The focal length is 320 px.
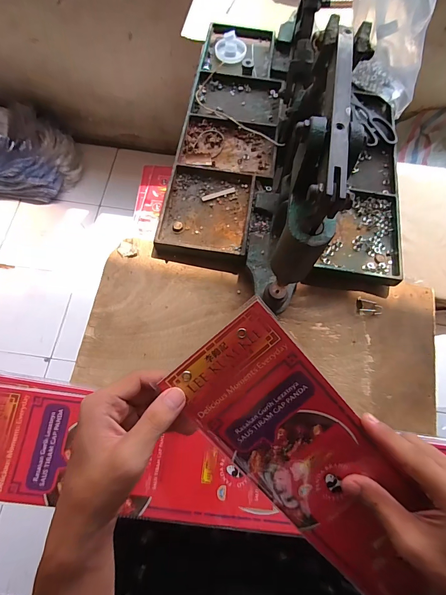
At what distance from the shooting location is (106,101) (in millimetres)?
1317

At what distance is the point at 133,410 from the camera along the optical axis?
269 millimetres

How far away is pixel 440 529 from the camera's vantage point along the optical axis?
24.3 centimetres

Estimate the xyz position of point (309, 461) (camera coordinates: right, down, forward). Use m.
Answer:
(0.075, 0.143, 0.281)

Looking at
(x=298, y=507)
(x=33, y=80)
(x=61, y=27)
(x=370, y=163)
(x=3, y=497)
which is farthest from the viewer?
(x=33, y=80)

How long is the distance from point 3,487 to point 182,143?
51.8 cm

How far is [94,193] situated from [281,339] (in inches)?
55.70

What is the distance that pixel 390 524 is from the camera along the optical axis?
25.7cm

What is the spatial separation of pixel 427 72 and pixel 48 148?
4.810 feet

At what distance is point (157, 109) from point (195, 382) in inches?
53.87

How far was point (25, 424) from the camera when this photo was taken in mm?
348

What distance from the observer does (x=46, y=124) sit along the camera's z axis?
1340 mm

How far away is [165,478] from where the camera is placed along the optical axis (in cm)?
34.4

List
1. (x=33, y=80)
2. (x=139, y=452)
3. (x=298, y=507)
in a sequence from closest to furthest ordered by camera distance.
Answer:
(x=139, y=452)
(x=298, y=507)
(x=33, y=80)

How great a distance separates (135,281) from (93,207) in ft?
3.59

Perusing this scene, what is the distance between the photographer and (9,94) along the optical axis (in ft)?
4.55

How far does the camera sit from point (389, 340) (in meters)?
0.46

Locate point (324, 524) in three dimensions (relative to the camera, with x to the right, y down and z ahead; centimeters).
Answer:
(9.3, 20.7, 29.4)

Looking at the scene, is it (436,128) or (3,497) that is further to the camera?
(436,128)

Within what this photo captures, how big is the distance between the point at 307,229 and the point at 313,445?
0.602ft

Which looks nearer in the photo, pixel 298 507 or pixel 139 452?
pixel 139 452

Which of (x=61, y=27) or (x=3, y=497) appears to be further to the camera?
(x=61, y=27)

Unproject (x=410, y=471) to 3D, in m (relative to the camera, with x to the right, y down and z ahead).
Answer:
(0.147, 0.136, 0.251)
